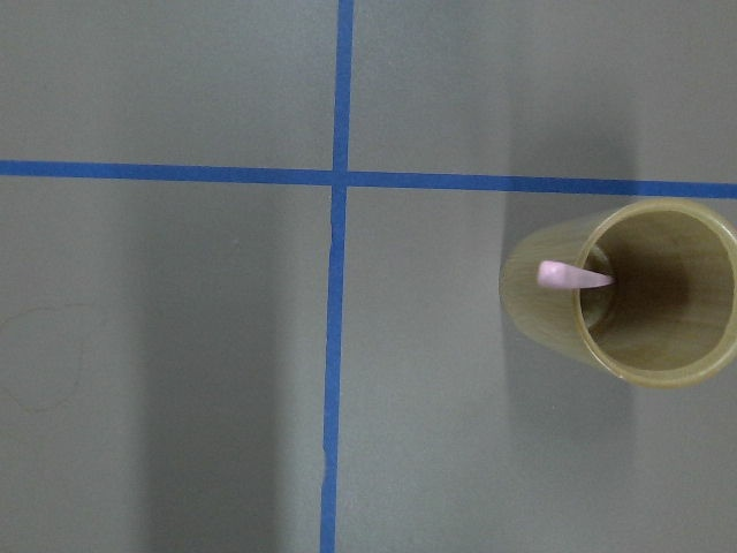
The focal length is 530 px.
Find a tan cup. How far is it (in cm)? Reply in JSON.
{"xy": [659, 328], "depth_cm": 28.4}
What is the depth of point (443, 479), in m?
0.356
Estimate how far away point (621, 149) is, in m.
0.354
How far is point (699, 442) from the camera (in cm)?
35.9
